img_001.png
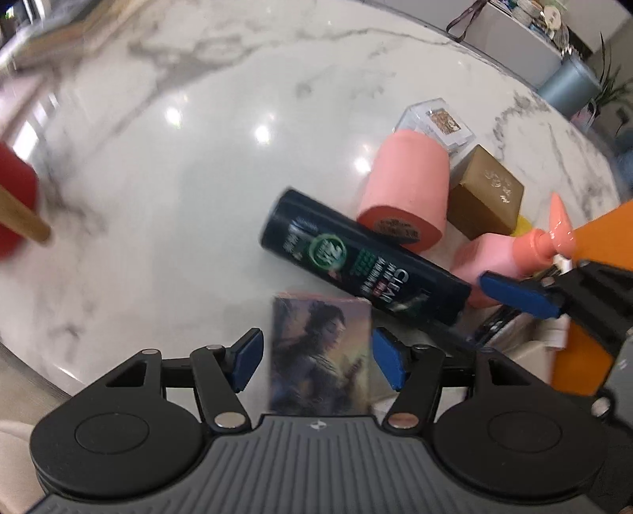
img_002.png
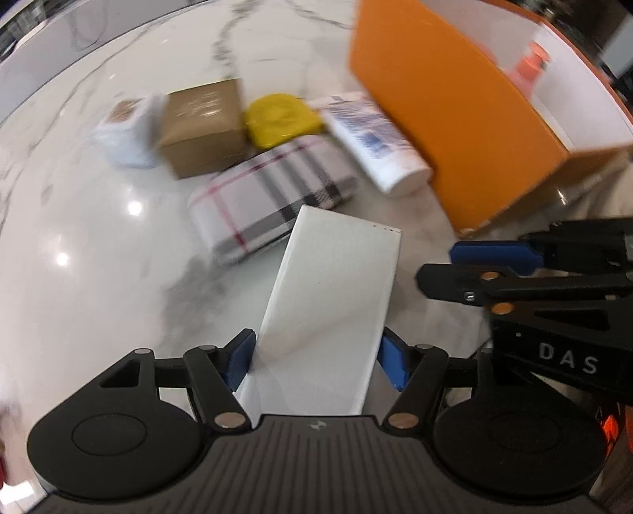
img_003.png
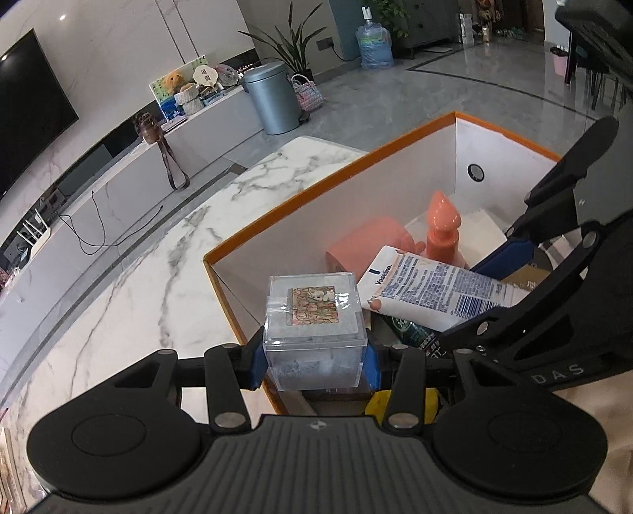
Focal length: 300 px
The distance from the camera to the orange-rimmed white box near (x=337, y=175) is 23.7 cm.
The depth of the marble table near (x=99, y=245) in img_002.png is 18.0 cm.
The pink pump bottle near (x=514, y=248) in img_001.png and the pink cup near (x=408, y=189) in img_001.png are 7.8 cm apart.
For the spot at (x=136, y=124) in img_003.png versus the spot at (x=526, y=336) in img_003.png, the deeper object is the spot at (x=136, y=124) in img_003.png.
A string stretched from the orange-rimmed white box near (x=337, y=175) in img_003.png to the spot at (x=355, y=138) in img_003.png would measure 121.8 cm.
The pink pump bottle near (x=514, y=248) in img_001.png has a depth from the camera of 15.3 cm.
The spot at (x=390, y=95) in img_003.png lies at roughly 159.8 cm from the camera.
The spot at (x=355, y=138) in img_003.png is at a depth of 132.2 cm.
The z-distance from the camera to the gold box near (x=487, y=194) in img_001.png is 18.7 cm.
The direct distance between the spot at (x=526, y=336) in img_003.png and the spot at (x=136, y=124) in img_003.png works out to 196.4 cm.
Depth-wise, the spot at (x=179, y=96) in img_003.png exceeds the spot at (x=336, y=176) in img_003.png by 111.6 cm.
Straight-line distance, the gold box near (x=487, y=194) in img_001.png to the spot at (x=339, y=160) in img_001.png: 11.6 cm.
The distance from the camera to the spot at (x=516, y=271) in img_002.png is 12.8 cm.
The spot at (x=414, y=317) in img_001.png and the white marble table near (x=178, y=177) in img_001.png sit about 19.0 cm from each other.
